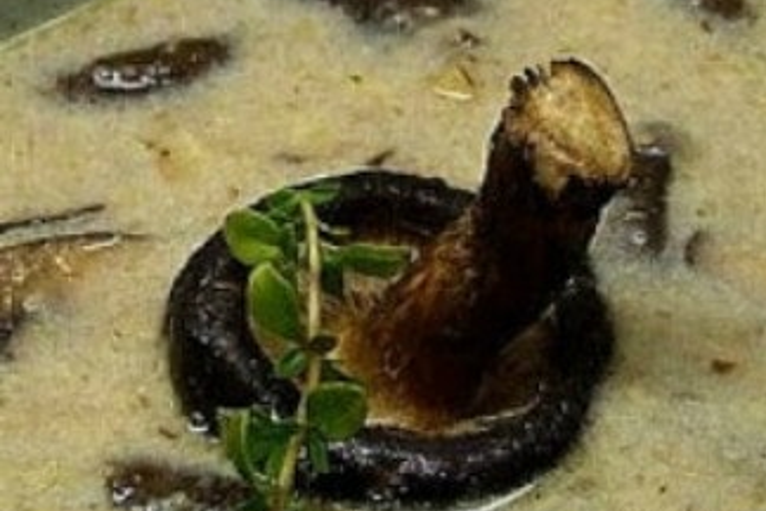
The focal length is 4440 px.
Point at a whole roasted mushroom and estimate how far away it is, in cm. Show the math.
Location: (450, 311)
Opposite edges: (199, 424), (630, 159)
Apparent span = √((630 − 199)² + (424 − 159)²) = 506 px
Physical span ≈ 5.5 cm
Distance from the camera = focal length × physical span ÷ apparent span = 4440 × 5.5 ÷ 506 = 48.3 cm
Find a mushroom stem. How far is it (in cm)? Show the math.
Location: (497, 249)
Opposite edges: (393, 415), (606, 88)
Apparent span = √((606 − 393)² + (415 − 88)²) = 390 px
Physical span ≈ 4.2 cm
Distance from the camera = focal length × physical span ÷ apparent span = 4440 × 4.2 ÷ 390 = 47.8 cm
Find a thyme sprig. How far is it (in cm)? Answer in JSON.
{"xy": [275, 474], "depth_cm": 46.6}
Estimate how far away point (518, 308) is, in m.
0.49
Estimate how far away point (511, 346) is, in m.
0.50
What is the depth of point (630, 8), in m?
0.55
